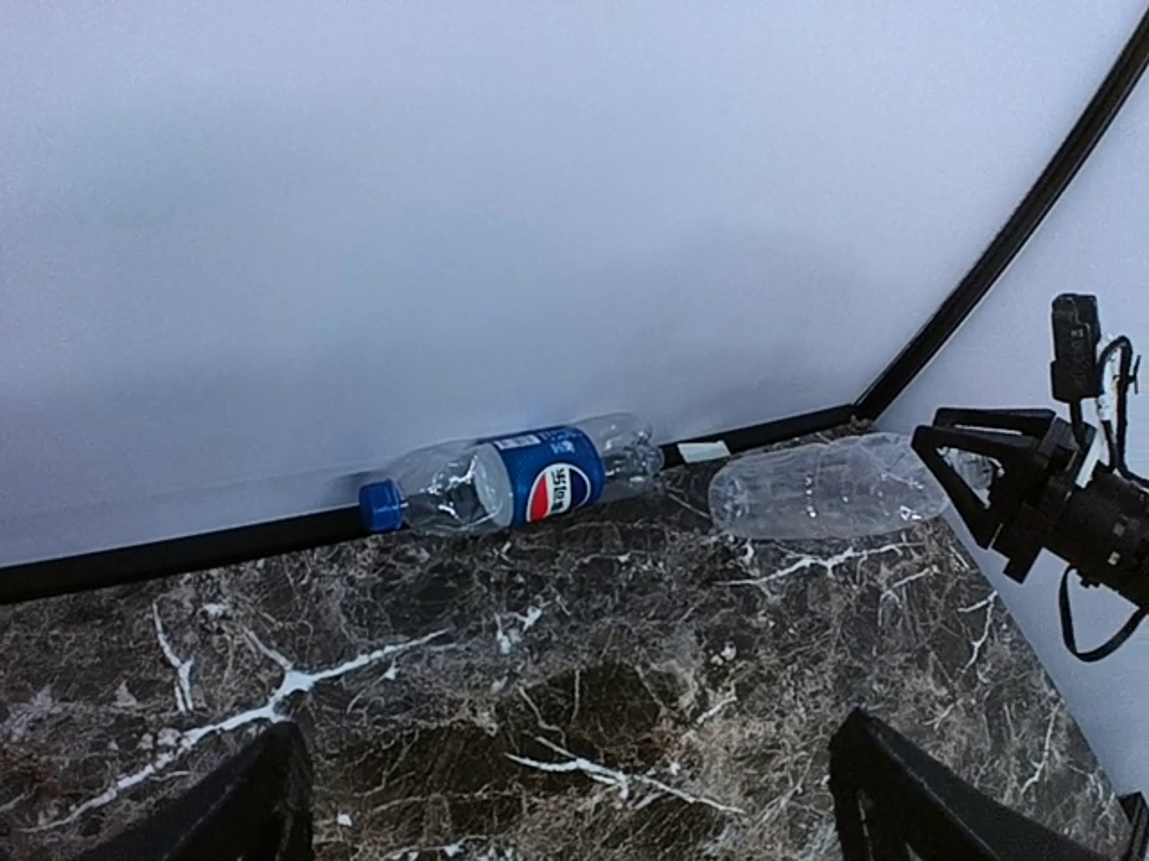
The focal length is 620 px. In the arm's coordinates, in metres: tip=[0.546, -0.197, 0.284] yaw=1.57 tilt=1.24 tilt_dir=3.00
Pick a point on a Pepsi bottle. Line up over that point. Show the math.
Pepsi bottle: at (469, 485)
Where the gripper would land: below the image
Gap right in the image ≈ 0.012 m
Gap up in the image ≈ 0.231 m
Image right, in the arm's axes = (cos(yaw), sin(yaw)) = (cos(1.57), sin(1.57)) = (0.001, 1.000)
Image up, in the arm's axes = (-sin(yaw), cos(yaw)) = (-1.000, 0.001)
Move = gap right × image right + gap up × image up = 0.012 × (0.001, 1.000) + 0.231 × (-1.000, 0.001) = (-0.231, 0.012) m
Target = tip + move = (0.546, -0.197) + (-0.231, 0.012) = (0.315, -0.185) m
Distance to move = √((-0.231)² + 0.012²) = 0.231 m
Lined up already (within 0.02 m)? 0.231 ≥ 0.02, so no
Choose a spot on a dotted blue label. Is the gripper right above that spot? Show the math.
Dotted blue label: at (557, 470)
Where the gripper would land: below the image
Gap right in the image ≈ 0.072 m
Gap up in the image ≈ 0.260 m
Image right, in the arm's axes = (cos(yaw), sin(yaw)) = (cos(1.57), sin(1.57)) = (0.001, 1.000)
Image up, in the arm's axes = (-sin(yaw), cos(yaw)) = (-1.000, 0.001)
Move = gap right × image right + gap up × image up = 0.072 × (0.001, 1.000) + 0.260 × (-1.000, 0.001) = (-0.260, 0.072) m
Target = tip + move = (0.546, -0.197) + (-0.260, 0.072) = (0.286, -0.125) m
Distance to move = √((-0.260)² + 0.072²) = 0.270 m
Lined up (within 0.02 m)? 0.270 ≥ 0.02, so no
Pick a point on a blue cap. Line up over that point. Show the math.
Blue cap: at (381, 501)
Where the gripper would land: below the image
Gap right in the image ≈ -0.041 m
Gap up in the image ≈ 0.209 m
Image right, in the arm's axes = (cos(yaw), sin(yaw)) = (cos(1.57), sin(1.57)) = (0.001, 1.000)
Image up, in the arm's axes = (-sin(yaw), cos(yaw)) = (-1.000, 0.001)
Move = gap right × image right + gap up × image up = -0.041 × (0.001, 1.000) + 0.209 × (-1.000, 0.001) = (-0.209, -0.041) m
Target = tip + move = (0.546, -0.197) + (-0.209, -0.041) = (0.337, -0.238) m
Distance to move = √((-0.209)² + (-0.041)²) = 0.213 m
Lined up already (within 0.02 m)? 0.213 ≥ 0.02, so no
